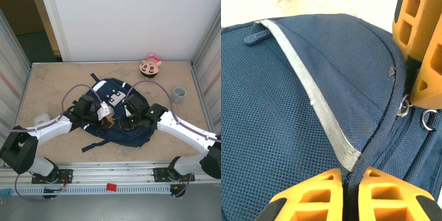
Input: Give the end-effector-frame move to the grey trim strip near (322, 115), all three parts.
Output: 0.015 m left, then 0.025 m up, then 0.018 m forward
